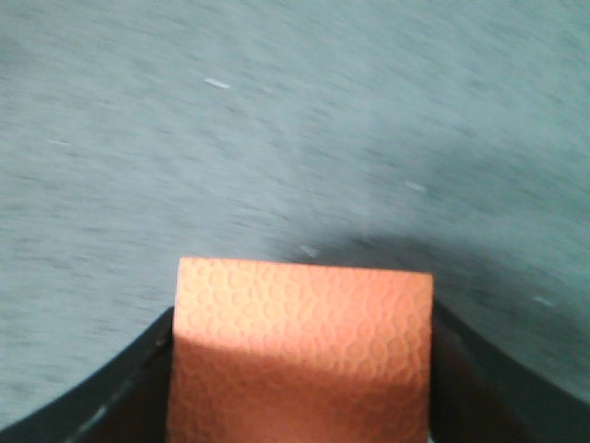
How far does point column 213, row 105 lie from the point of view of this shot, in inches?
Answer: Depth: 9.1 inches.
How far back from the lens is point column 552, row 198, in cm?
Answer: I'd estimate 19.7 centimetres.
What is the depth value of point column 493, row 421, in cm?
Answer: Its depth is about 6.4 centimetres.
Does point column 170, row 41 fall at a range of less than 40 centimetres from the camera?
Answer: yep
